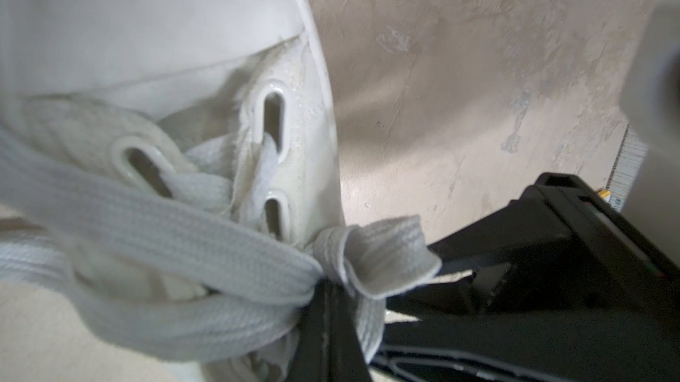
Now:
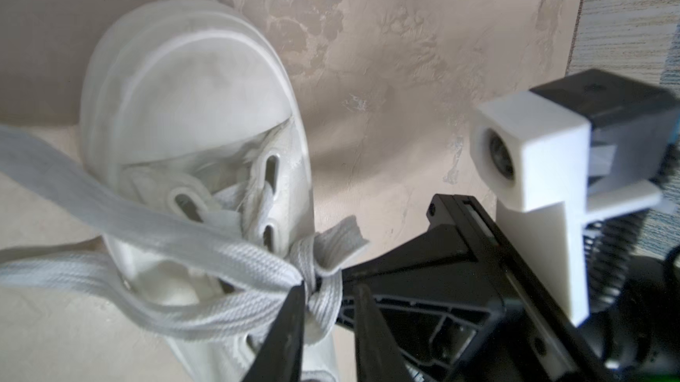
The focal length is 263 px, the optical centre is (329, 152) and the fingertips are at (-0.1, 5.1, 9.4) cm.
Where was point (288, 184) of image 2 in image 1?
[301, 139]
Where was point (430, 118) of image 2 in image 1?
[491, 66]
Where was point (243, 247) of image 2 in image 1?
[235, 234]
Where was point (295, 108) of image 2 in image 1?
[309, 21]
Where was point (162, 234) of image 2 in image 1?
[112, 216]
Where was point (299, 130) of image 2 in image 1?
[316, 59]
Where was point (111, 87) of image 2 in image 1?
out of view
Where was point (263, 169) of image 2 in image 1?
[259, 114]
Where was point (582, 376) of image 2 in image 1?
out of view
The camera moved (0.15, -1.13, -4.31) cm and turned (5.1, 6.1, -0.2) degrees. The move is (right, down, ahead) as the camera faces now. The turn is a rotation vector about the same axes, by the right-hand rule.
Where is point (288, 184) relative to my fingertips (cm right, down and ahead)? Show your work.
Match in image 1: (301, 139)
Lens distortion: small, but non-square pixels can throw off triangulation
Depth by eye ≈ 12.6 cm
Right of the camera = (x - centre x) * depth / focal length = (288 - 329) * 12.6 / 263 = -2.0 cm
Down from the camera = (y - centre y) * depth / focal length = (184 - 152) * 12.6 / 263 = 1.5 cm
Offset = (right, down, depth) - fingertips = (-2.0, 1.5, 12.6) - (-0.1, 5.1, 9.4) = (-1.9, -3.6, 3.2) cm
Between the fingers? no
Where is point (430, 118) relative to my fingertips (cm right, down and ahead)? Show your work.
Match in image 1: (491, 66)
Lens distortion: small
Corrected for the turn = (491, 66) rotated by (-5.1, -6.1, 0.2) degrees = (452, 96)
Shift in x = 452 - 430 = 22 px
Pixels from centre = 452 - 329 = 123 px
Depth = (focal length * move right - pixels from centre * move ahead) / shift = (263 * 0.15 - 123 * (-4.31)) / 22 = (39.45 - (-530.13)) / 22 = 569.58 / 22 = 25.9 cm
Right of the camera ≈ 10.0 cm
Down from the camera ≈ -3.1 cm
Offset = (right, down, depth) - fingertips = (10.0, -3.1, 25.9) - (-0.1, 5.1, 9.4) = (10.1, -8.2, 16.5) cm
Between the fingers? no
